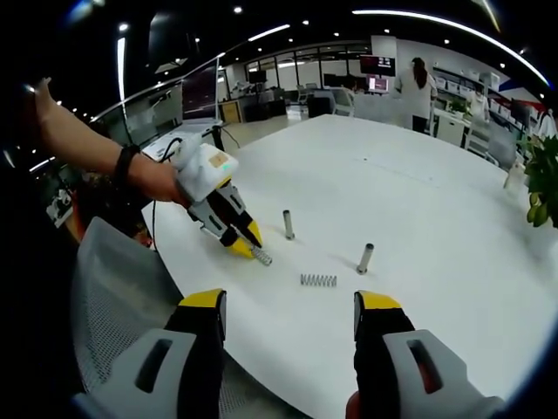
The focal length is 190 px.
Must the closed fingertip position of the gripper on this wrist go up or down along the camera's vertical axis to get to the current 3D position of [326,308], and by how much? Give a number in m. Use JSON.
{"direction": "down", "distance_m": 0.066}

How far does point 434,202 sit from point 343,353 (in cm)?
39.4

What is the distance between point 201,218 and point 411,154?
2.287 ft

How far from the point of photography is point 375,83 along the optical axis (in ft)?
7.888

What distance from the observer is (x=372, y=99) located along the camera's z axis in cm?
102.9

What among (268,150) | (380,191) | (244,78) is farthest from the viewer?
(244,78)

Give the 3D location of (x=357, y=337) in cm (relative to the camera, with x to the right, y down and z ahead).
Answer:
(3.6, 6.3, 7.3)

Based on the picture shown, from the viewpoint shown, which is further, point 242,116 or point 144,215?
point 242,116

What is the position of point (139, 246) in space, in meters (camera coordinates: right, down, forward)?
(-0.309, 0.070, 0.296)

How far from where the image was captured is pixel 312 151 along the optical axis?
24.14 inches

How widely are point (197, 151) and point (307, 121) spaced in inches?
37.69

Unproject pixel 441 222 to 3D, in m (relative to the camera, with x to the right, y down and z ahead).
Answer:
(0.335, 0.019, 0.294)

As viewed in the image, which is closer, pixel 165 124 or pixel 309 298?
pixel 309 298

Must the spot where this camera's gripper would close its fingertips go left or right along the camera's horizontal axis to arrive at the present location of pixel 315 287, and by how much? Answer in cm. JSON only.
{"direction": "right", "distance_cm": 3.7}

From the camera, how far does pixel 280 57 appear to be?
4.347 meters

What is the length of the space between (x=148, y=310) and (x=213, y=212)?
0.191m

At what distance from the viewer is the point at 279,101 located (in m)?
4.646

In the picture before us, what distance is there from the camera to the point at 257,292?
25.2cm

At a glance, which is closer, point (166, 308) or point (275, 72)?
point (166, 308)

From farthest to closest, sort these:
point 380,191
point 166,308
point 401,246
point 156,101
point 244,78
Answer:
point 244,78 → point 156,101 → point 380,191 → point 401,246 → point 166,308

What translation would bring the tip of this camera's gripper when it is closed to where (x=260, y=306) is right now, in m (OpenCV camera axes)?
(-0.040, 0.069, 0.108)

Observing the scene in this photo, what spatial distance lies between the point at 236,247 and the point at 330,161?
15.57 inches

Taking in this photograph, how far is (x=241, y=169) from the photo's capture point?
568mm

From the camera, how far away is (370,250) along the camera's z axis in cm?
21.7

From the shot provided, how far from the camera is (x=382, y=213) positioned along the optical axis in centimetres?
34.1

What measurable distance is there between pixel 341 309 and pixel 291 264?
106 millimetres

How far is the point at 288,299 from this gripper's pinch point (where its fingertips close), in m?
0.127
